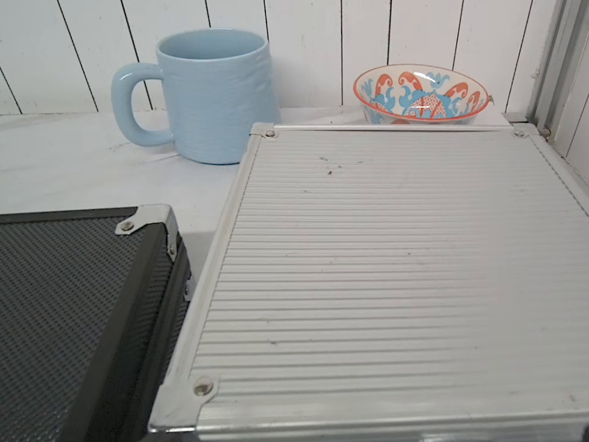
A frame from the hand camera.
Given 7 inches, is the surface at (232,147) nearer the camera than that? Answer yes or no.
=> No.
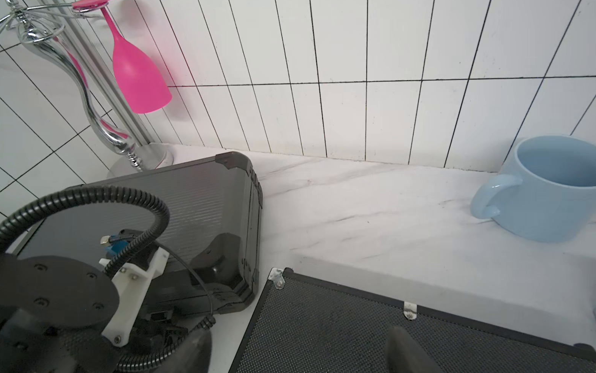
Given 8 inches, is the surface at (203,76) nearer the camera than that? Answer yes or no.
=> No.
